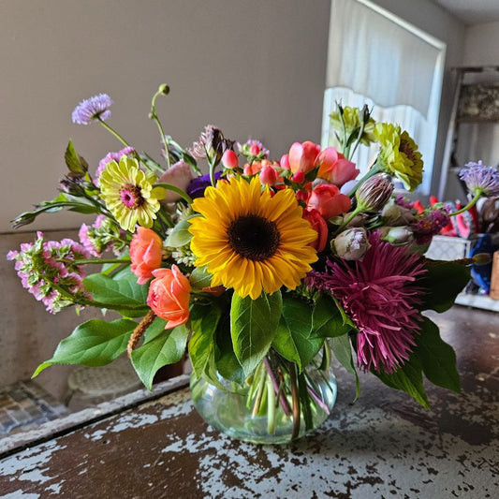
The extra depth of the clear glass vase near x=269, y=401 over the magenta chrysanthemum near x=378, y=300 is 117 mm.
distance from the magenta chrysanthemum near x=378, y=300 to the green leaf near x=92, y=344 is roughly 264 mm
The depth at the green leaf near x=92, y=344 is 648 mm.
Relative to the camera, the sunflower near x=251, y=237 sits at a depth of 581 mm.
The spot at x=122, y=293 is at a depth of 674 mm.
The camera sees the spot at x=262, y=198 at a depth of 586 mm.
The image puts the spot at x=337, y=271 at a depth of 599 mm.
In this image, the depth of the spot at x=202, y=315 is roughly 643 mm.
